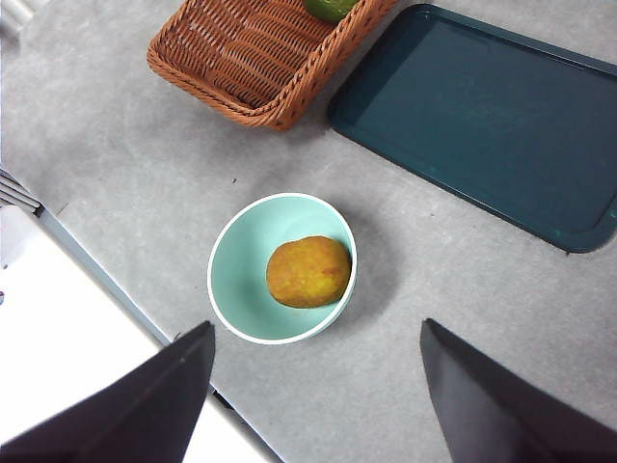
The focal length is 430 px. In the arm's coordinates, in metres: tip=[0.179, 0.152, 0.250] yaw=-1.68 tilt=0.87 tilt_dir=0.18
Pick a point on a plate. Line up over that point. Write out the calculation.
Plate: at (482, 116)
Where the gripper would land: (414, 402)
Gap right in the picture ~ 0.080 m
Gap up in the picture ~ 0.232 m
Picture right, in the arm's axes = (cos(yaw), sin(yaw)) = (cos(-1.68), sin(-1.68)) = (-0.109, -0.994)
Picture up, in the arm's axes = (-sin(yaw), cos(yaw)) = (0.994, -0.109)
Move = gap right * picture right + gap up * picture up = 0.080 * (-0.109, -0.994) + 0.232 * (0.994, -0.109) = (0.222, -0.105) m
Goal = tip + move = (0.179, 0.152) + (0.222, -0.105) = (0.401, 0.047) m
Distance to move = sqrt(0.222**2 + (-0.105)**2) = 0.246 m
Lined up to begin with (within 0.02 m)? 0.246 >= 0.02, so no
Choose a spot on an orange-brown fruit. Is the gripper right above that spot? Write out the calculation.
Orange-brown fruit: at (309, 273)
Where the gripper would land: (414, 402)
Gap right in the picture ~ -0.063 m
Gap up in the picture ~ 0.087 m
Picture right, in the arm's axes = (cos(yaw), sin(yaw)) = (cos(-1.68), sin(-1.68)) = (-0.109, -0.994)
Picture up, in the arm's axes = (-sin(yaw), cos(yaw)) = (0.994, -0.109)
Move = gap right * picture right + gap up * picture up = -0.063 * (-0.109, -0.994) + 0.087 * (0.994, -0.109) = (0.093, 0.053) m
Goal = tip + move = (0.179, 0.152) + (0.093, 0.053) = (0.272, 0.205) m
Distance to move = sqrt(0.093**2 + 0.053**2) = 0.107 m
Lined up (within 0.02 m)? 0.107 >= 0.02, so no
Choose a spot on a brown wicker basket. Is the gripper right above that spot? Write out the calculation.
Brown wicker basket: at (261, 52)
Where the gripper would land: (414, 402)
Gap right in the picture ~ -0.131 m
Gap up in the picture ~ 0.360 m
Picture right, in the arm's axes = (cos(yaw), sin(yaw)) = (cos(-1.68), sin(-1.68)) = (-0.109, -0.994)
Picture up, in the arm's axes = (-sin(yaw), cos(yaw)) = (0.994, -0.109)
Move = gap right * picture right + gap up * picture up = -0.131 * (-0.109, -0.994) + 0.360 * (0.994, -0.109) = (0.372, 0.091) m
Goal = tip + move = (0.179, 0.152) + (0.372, 0.091) = (0.551, 0.243) m
Distance to move = sqrt(0.372**2 + 0.091**2) = 0.383 m
Lined up (within 0.02 m)? 0.383 >= 0.02, so no
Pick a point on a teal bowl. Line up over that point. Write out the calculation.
Teal bowl: at (229, 281)
Where the gripper would land: (414, 402)
Gap right in the picture ~ -0.136 m
Gap up in the picture ~ 0.091 m
Picture right, in the arm's axes = (cos(yaw), sin(yaw)) = (cos(-1.68), sin(-1.68)) = (-0.109, -0.994)
Picture up, in the arm's axes = (-sin(yaw), cos(yaw)) = (0.994, -0.109)
Move = gap right * picture right + gap up * picture up = -0.136 * (-0.109, -0.994) + 0.091 * (0.994, -0.109) = (0.105, 0.125) m
Goal = tip + move = (0.179, 0.152) + (0.105, 0.125) = (0.284, 0.277) m
Distance to move = sqrt(0.105**2 + 0.125**2) = 0.163 m
Lined up to begin with (within 0.02 m)? 0.163 >= 0.02, so no
